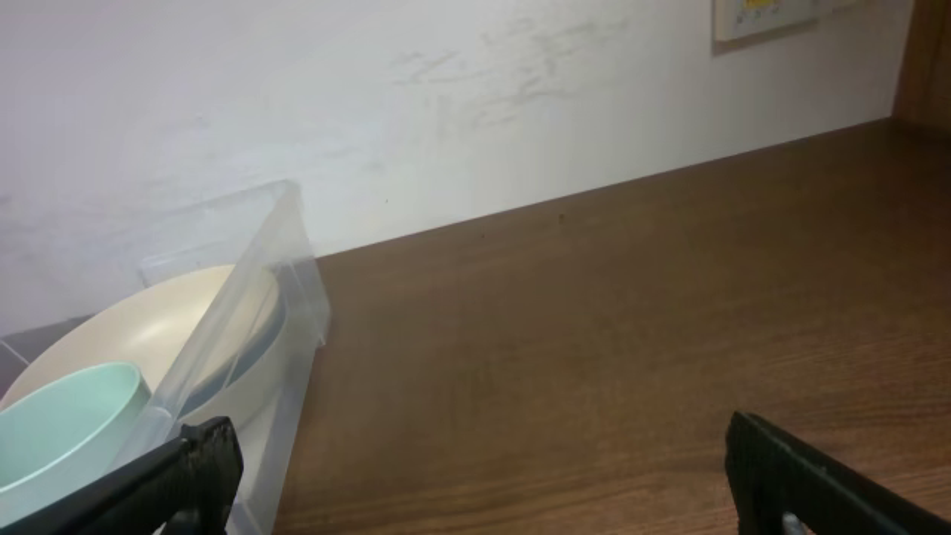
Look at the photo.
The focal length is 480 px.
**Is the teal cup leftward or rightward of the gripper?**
left

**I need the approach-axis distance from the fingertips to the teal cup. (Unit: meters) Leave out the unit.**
0.108

